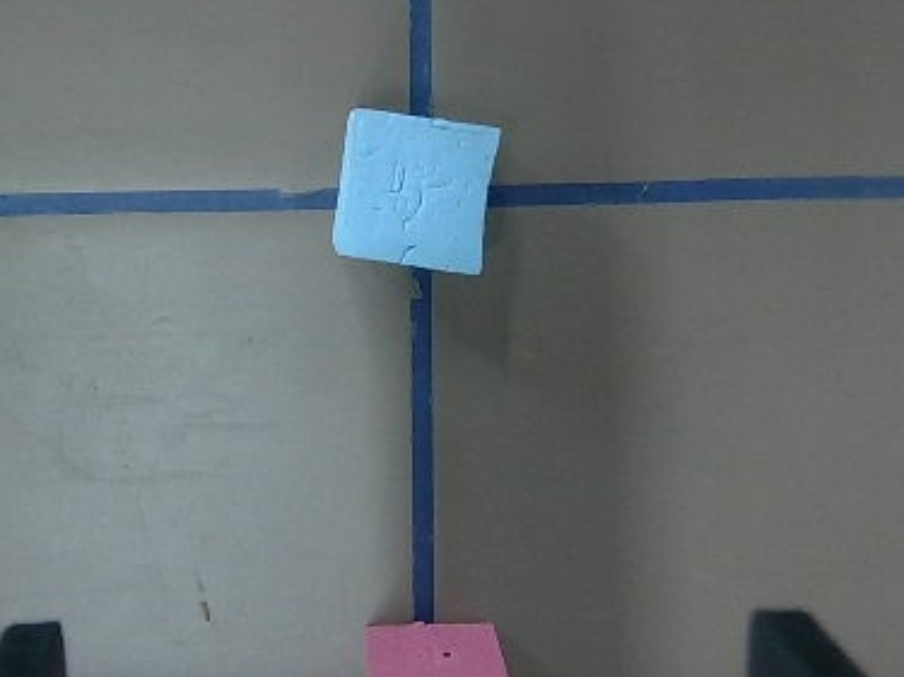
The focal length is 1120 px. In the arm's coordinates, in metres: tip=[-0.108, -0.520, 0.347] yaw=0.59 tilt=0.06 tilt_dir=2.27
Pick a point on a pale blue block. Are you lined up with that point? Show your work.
Pale blue block: at (415, 177)
Spot straight below the gripper: (351, 324)
Gap right in the picture ≈ 0.025 m
Gap up in the picture ≈ 0.066 m
Picture right, in the arm's axes = (cos(yaw), sin(yaw)) = (cos(0.59), sin(0.59)) = (0.831, 0.556)
Picture up, in the arm's axes = (-sin(yaw), cos(yaw)) = (-0.556, 0.831)
Move = gap right * picture right + gap up * picture up = 0.025 * (0.831, 0.556) + 0.066 * (-0.556, 0.831) = (-0.016, 0.069) m
Target = tip + move = (-0.108, -0.520) + (-0.016, 0.069) = (-0.124, -0.451) m
Length of the move = sqrt((-0.016)^2 + 0.069^2) = 0.071 m
Lined up (within 0.02 m)? 0.071 >= 0.02, so no
